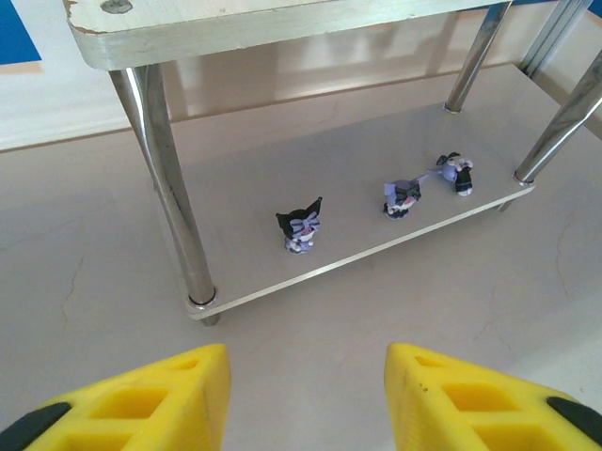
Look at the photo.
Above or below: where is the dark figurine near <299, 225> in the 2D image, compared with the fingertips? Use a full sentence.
In the 2D image, the dark figurine near <299, 225> is above the fingertips.
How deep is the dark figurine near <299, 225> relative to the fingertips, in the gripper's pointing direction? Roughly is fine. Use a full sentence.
The remaining forward travel before the fingers are even with the dark figurine near <299, 225> is 269 mm.
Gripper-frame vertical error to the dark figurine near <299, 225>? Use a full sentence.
The up/down move of the end effector in its own frame that lines it up with the dark figurine near <299, 225> is 90 mm down.
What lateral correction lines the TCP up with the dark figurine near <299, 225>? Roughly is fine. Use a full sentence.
The sideways correction needed to align the end effector with the dark figurine near <299, 225> is 6 mm left.
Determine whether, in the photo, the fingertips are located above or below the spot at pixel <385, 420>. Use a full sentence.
In the photo, the fingertips are above the spot at pixel <385, 420>.
